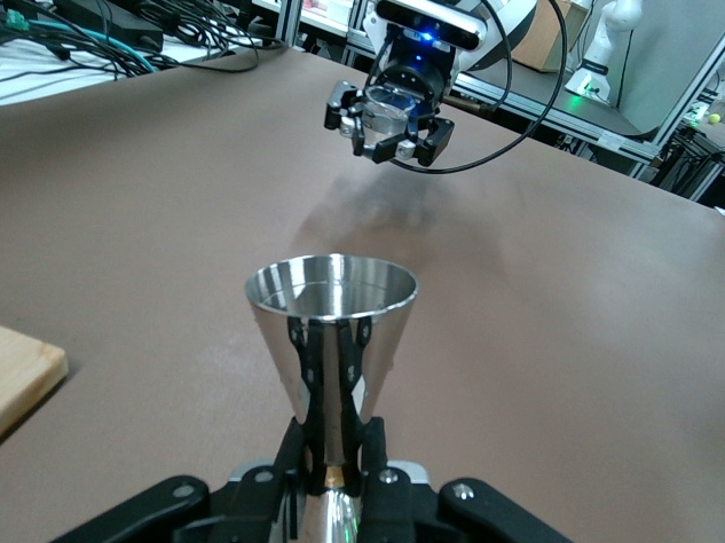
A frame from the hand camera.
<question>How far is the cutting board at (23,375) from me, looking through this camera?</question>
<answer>0.23m</answer>
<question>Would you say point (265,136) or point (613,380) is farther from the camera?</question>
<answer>point (265,136)</answer>
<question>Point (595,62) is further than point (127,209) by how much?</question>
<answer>1.71m</answer>
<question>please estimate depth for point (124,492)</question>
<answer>0.22m</answer>
